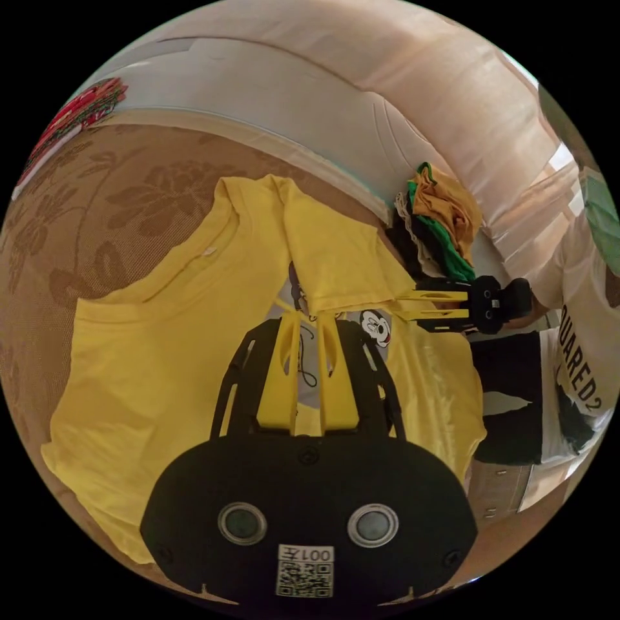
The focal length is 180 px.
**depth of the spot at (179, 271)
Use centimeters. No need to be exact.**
18 cm

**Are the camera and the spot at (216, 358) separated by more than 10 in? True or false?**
False

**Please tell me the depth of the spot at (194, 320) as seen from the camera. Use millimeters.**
171 mm

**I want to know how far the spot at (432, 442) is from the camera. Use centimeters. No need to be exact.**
28 cm

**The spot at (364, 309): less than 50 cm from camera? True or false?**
True

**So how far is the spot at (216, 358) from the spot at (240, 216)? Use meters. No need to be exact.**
0.21 m

